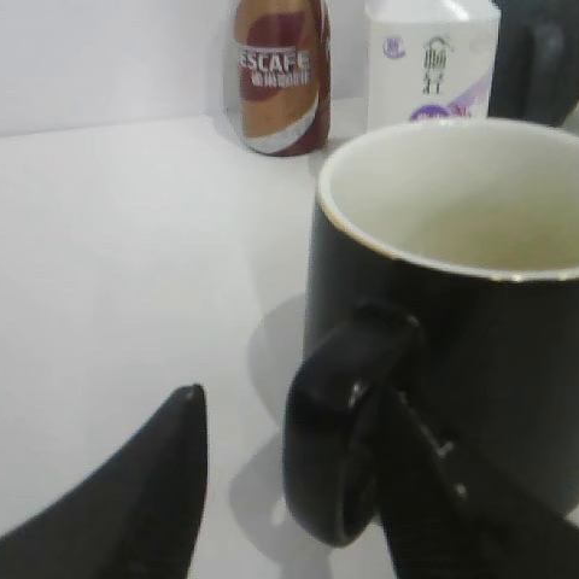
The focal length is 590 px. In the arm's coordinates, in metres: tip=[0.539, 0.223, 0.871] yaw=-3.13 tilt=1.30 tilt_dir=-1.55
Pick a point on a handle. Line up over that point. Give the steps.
Handle: at (343, 448)
Where the gripper would land: (290, 444)
Offset right in the image ≈ 0.010 m
Offset up in the image ≈ -0.006 m
Image right, in the arm's axes = (cos(yaw), sin(yaw)) = (cos(-3.13), sin(-3.13)) = (-1.000, -0.012)
Image up, in the arm's axes = (-sin(yaw), cos(yaw)) = (0.012, -1.000)
Move = offset right × image right + offset up × image up = 0.010 × (-1.000, -0.012) + (-0.006) × (0.012, -1.000) = (-0.010, 0.006) m
Target = tip + move = (0.539, 0.223) + (-0.010, 0.006) = (0.529, 0.229) m
Distance to move = √((-0.010)² + 0.006²) = 0.012 m
Lined up to begin with (within 0.02 m)? 0.012 < 0.02, so yes
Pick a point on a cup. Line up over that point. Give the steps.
Cup: at (493, 303)
Where the gripper would land: (290, 444)
Offset right in the image ≈ 0.039 m
Offset up in the image ≈ 0.012 m
Image right, in the arm's axes = (cos(yaw), sin(yaw)) = (cos(-3.13), sin(-3.13)) = (-1.000, -0.012)
Image up, in the arm's axes = (-sin(yaw), cos(yaw)) = (0.012, -1.000)
Move = offset right × image right + offset up × image up = 0.039 × (-1.000, -0.012) + 0.012 × (0.012, -1.000) = (-0.039, -0.012) m
Target = tip + move = (0.539, 0.223) + (-0.039, -0.012) = (0.500, 0.211) m
Distance to move = √((-0.039)² + (-0.012)²) = 0.041 m
Lined up to begin with (within 0.02 m)? 0.041 ≥ 0.02, so no
